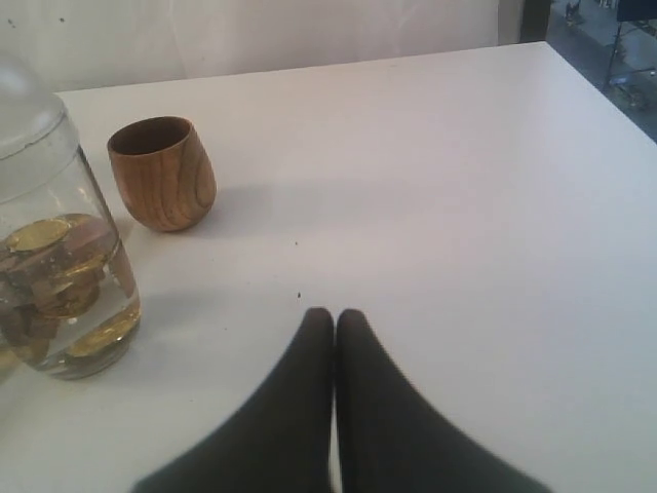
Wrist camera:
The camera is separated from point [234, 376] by 30.6 cm.
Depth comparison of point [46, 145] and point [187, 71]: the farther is point [187, 71].
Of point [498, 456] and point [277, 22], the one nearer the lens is point [498, 456].
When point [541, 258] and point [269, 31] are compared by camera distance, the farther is point [269, 31].
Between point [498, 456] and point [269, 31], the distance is 65.2 cm.
